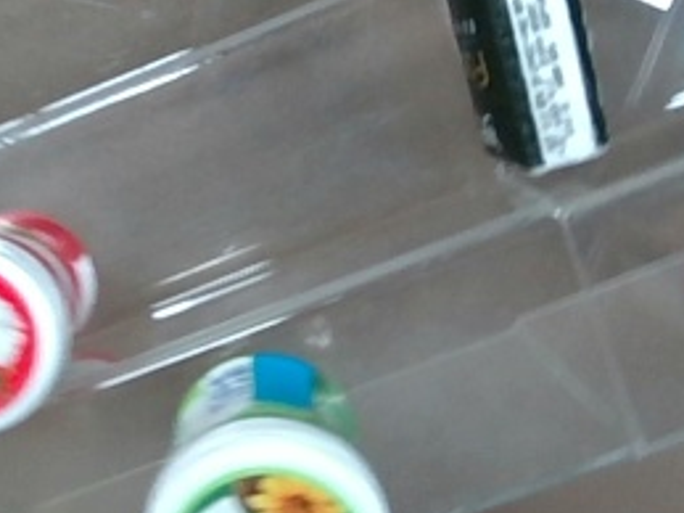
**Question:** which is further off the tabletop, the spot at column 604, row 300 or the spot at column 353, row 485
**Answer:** The spot at column 353, row 485 is higher.

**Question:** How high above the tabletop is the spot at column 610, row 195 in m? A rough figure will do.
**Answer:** It's 0.14 m up.

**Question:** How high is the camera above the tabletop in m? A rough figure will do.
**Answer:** The camera is at 0.44 m.

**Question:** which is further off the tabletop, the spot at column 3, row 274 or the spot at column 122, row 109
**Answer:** The spot at column 3, row 274 is higher.

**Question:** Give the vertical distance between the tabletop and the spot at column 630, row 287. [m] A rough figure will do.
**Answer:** Its height is 0.14 m.

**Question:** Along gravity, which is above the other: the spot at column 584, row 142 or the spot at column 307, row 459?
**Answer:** It's the spot at column 307, row 459.

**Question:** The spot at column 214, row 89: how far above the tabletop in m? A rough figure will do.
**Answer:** It's 0.00 m up.

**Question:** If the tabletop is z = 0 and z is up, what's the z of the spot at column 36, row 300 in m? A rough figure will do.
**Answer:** Its height is 0.17 m.

